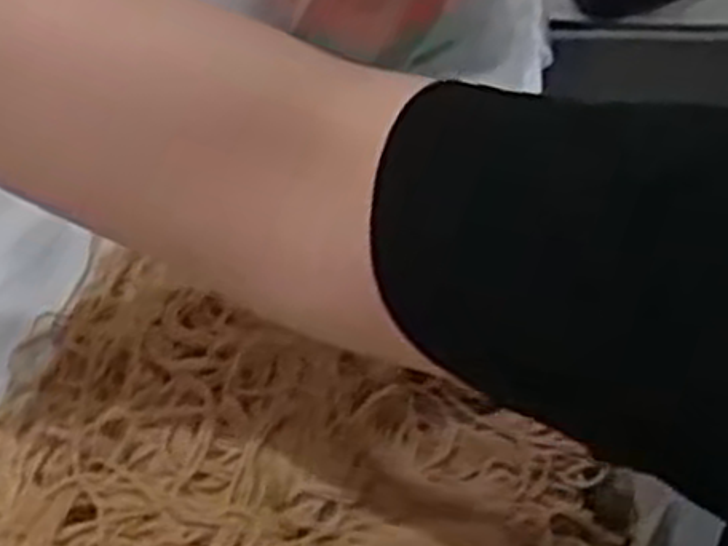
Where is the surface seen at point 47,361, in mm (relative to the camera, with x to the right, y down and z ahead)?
(-138, 38, 551)

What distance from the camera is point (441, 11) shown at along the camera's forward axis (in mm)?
670

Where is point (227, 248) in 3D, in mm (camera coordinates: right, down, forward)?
(-43, -8, 396)

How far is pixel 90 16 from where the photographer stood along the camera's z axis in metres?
0.378

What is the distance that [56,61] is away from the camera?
0.378 meters

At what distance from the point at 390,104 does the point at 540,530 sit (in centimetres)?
18.8

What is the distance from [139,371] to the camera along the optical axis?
0.517m

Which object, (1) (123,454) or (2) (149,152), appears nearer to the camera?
(2) (149,152)

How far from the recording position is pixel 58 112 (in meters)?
0.383

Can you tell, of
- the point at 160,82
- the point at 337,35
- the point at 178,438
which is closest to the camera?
the point at 160,82

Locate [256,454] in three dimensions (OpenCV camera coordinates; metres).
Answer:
(-0.041, 0.068, 0.479)

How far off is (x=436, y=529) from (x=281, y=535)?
0.191 feet

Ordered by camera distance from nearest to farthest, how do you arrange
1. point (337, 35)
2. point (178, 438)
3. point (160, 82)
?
point (160, 82)
point (178, 438)
point (337, 35)

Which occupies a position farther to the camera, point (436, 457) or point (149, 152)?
point (436, 457)

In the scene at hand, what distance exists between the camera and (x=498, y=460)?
0.509 m

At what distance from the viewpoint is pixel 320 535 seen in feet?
1.541

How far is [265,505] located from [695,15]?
52.4 centimetres

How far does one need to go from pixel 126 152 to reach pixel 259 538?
156 mm

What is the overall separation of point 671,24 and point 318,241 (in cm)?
52.3

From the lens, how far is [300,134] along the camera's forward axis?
0.387 meters

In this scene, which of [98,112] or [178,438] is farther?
[178,438]

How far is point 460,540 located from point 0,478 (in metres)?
0.190

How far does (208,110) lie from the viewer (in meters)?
0.380
